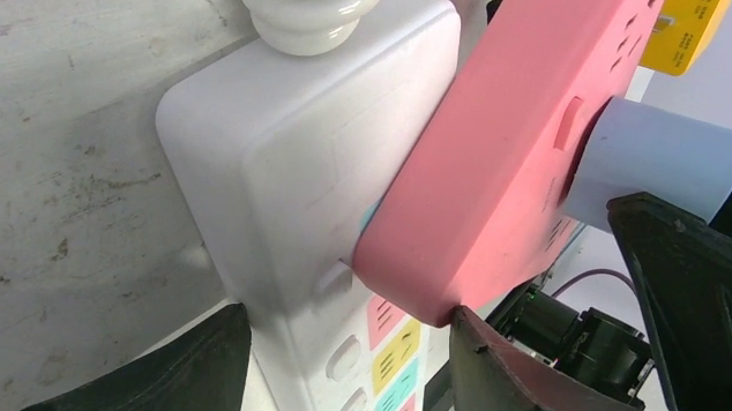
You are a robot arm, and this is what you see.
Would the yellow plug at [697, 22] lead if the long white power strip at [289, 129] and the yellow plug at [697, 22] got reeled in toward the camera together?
no

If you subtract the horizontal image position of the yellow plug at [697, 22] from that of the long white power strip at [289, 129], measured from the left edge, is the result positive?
no

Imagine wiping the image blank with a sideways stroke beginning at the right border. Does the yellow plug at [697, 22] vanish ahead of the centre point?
yes

